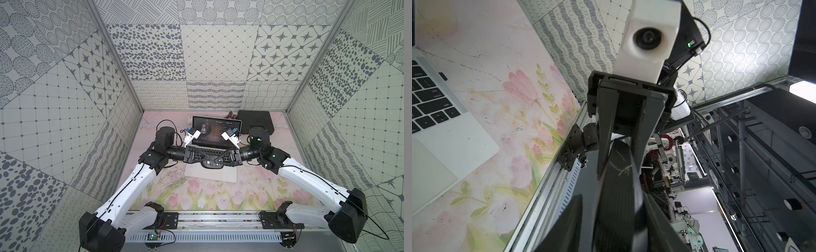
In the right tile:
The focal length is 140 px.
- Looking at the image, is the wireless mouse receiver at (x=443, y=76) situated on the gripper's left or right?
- It's left for the wireless mouse receiver at (x=443, y=76).
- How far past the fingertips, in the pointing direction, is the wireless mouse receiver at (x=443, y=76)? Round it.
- 8 in or so.
